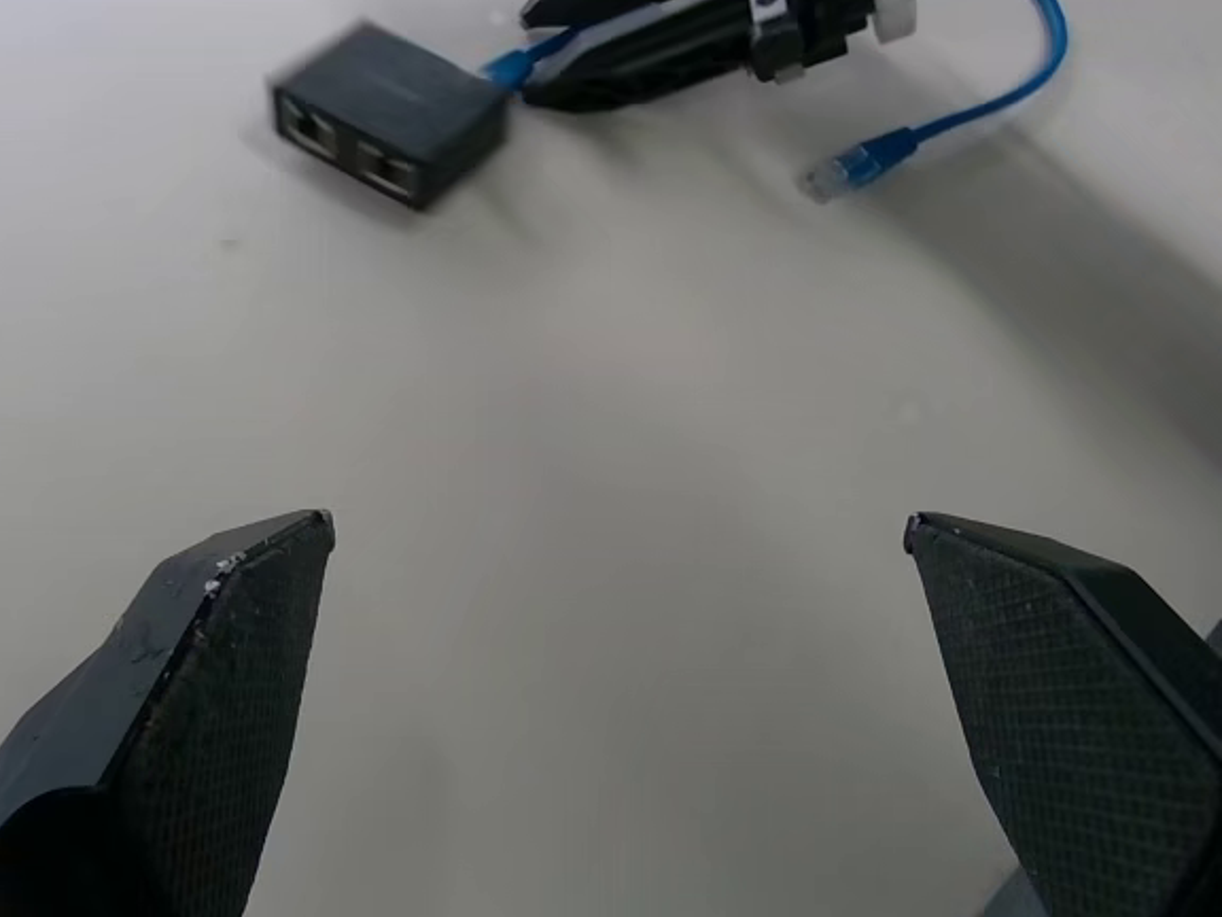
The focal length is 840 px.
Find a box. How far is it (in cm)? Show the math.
Location: (385, 115)
Endpoints: (297, 66), (482, 161)
Size in the image = sqrt((482 - 297)**2 + (161 - 66)**2) = 208 px
Actual size ~ 5.5 cm
Distance from the camera = focal length * actual size / size in the image = 840 * 5.5 / 208 = 22.2 cm
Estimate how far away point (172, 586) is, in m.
0.07
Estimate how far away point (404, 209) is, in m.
0.23
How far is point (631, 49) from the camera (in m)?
0.24
